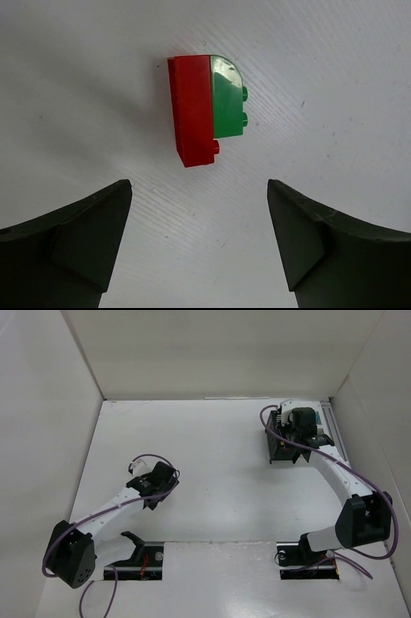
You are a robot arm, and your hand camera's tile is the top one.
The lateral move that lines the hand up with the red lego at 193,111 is 0.2 centimetres to the left.
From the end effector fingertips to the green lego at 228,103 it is 5.1 centimetres.
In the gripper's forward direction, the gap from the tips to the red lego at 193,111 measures 2.8 centimetres.
